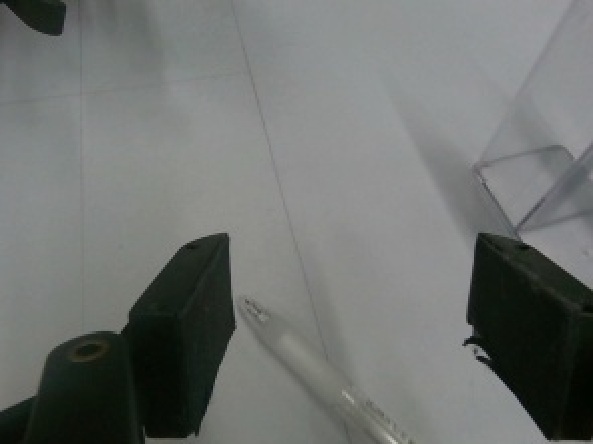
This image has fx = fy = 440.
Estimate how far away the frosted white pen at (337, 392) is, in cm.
16.5
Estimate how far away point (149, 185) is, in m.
0.208
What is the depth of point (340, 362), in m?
0.173
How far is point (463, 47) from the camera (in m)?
0.270
